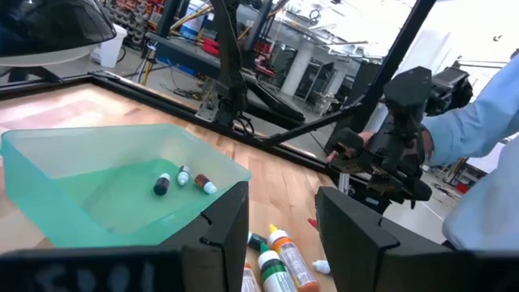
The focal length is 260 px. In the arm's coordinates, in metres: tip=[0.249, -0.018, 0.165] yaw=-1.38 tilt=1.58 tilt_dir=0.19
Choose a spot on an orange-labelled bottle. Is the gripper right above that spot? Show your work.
Orange-labelled bottle: pixel (281, 243)
Spot straight below the gripper: below the picture
Offset right in the picture ≈ 0.085 m
Offset up in the picture ≈ 0.181 m
Picture right, in the arm's axes = (cos(yaw), sin(yaw)) = (cos(-1.38), sin(-1.38)) = (0.190, -0.982)
Picture up, in the arm's axes = (-sin(yaw), cos(yaw)) = (0.982, 0.190)
Move = offset right * picture right + offset up * picture up = 0.085 * (0.190, -0.982) + 0.181 * (0.982, 0.190) = (0.194, -0.049) m
Goal = tip + move = (0.249, -0.018) + (0.194, -0.049) = (0.443, -0.067) m
Length of the move = sqrt(0.194^2 + (-0.049)^2) = 0.200 m
Lined up (within 0.02 m)? 0.200 >= 0.02, so no
